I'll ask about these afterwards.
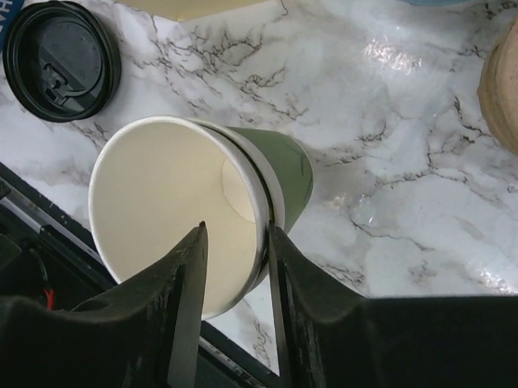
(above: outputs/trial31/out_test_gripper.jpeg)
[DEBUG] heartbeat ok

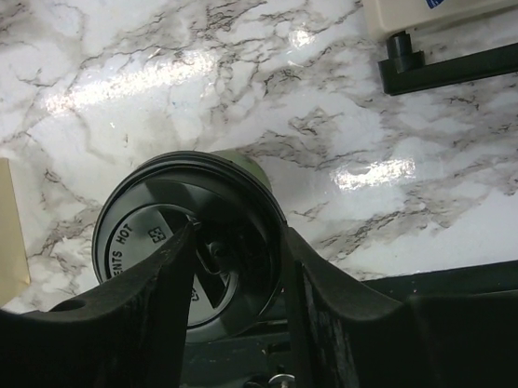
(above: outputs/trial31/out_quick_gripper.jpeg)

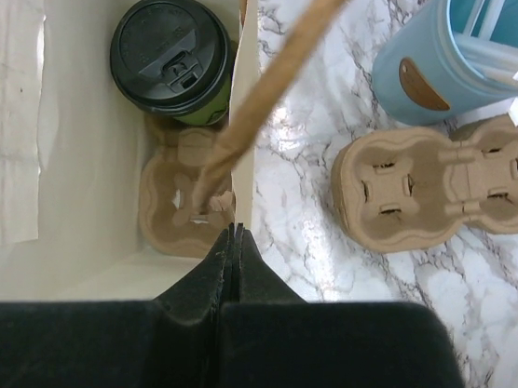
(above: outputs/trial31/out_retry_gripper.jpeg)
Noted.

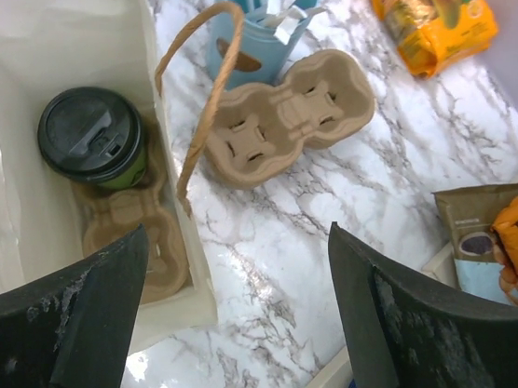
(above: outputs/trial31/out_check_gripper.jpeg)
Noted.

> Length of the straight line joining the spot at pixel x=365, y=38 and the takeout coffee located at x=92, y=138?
44 cm
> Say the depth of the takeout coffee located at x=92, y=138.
31 cm
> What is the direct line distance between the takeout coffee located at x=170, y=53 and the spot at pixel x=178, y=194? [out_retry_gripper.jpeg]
16 cm
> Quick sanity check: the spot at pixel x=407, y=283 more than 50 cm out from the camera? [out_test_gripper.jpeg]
No
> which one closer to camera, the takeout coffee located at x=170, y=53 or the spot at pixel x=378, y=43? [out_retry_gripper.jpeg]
The takeout coffee located at x=170, y=53
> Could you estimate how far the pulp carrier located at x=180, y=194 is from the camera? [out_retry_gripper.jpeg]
37 cm
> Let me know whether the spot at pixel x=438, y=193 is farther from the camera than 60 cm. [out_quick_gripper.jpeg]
No
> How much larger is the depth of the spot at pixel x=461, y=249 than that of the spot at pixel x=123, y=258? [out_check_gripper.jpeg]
34 cm
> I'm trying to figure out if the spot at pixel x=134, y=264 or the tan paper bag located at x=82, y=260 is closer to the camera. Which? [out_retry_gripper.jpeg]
The tan paper bag located at x=82, y=260
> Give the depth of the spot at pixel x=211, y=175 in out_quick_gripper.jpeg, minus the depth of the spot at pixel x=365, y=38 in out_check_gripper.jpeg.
-41 cm
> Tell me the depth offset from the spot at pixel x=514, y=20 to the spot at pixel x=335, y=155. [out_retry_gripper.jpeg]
10 cm
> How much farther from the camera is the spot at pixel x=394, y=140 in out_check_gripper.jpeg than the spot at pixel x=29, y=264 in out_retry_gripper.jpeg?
32 cm
